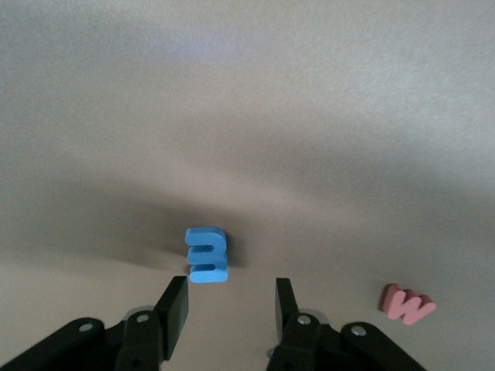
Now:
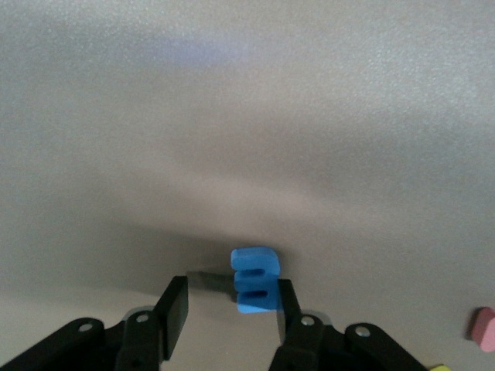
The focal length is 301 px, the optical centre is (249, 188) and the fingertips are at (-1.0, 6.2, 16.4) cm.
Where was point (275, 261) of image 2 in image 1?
[223, 239]
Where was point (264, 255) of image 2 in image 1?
[213, 234]
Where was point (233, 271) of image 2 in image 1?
[187, 246]
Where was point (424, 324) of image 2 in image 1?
[345, 296]
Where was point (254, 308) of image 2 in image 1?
[202, 279]
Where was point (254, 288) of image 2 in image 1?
[204, 261]
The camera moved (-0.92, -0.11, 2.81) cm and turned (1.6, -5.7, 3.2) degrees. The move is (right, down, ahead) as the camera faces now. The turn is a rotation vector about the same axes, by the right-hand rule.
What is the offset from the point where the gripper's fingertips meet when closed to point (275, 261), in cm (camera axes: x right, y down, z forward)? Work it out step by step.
Same point in image 1: (223, 239)
Lens distortion: small
With the camera's turn undone = (223, 239) rotated by (-1.6, 5.7, -3.2) degrees = (256, 248)
Parallax in x = 256 - 275 = -19 px
Pixels from centre = 256 - 249 = 7 px
Depth = (focal length × move right - pixels from centre × move ahead) / parallax = (301 × (-0.92) - 7 × 2.81) / (-19) = (-276.92 - 19.67) / (-19) = -296.59 / (-19) = 15.6 cm
Right of the camera = (x - centre x) × depth / focal length = (275 - 249) × 15.6 / 301 = 1.3 cm
Down from the camera = (y - centre y) × depth / focal length = (261 - 188) × 15.6 / 301 = 3.8 cm
Offset = (right, down, depth) - fingertips = (1.3, 3.8, 15.6) - (-1.0, 6.2, 16.4) = (2.3, -2.4, -0.8) cm
Between the fingers? no
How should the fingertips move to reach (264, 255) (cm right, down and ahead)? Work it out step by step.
Same point in image 1: (213, 234)
Lens distortion: small
With the camera's turn undone = (213, 234) rotated by (-1.6, 5.7, -3.2) degrees = (246, 243)
Parallax in x = 246 - 264 = -18 px
Pixels from centre = 246 - 249 = -3 px
Depth = (focal length × move right - pixels from centre × move ahead) / parallax = (301 × (-0.92) - (-3) × 2.81) / (-18) = (-276.92 - (-8.43)) / (-18) = -268.49 / (-18) = 14.9 cm
Right of the camera = (x - centre x) × depth / focal length = (264 - 249) × 14.9 / 301 = 0.7 cm
Down from the camera = (y - centre y) × depth / focal length = (255 - 188) × 14.9 / 301 = 3.3 cm
Offset = (right, down, depth) - fingertips = (0.7, 3.3, 14.9) - (-1.0, 6.2, 16.4) = (1.7, -2.9, -1.5) cm
Between the fingers? no
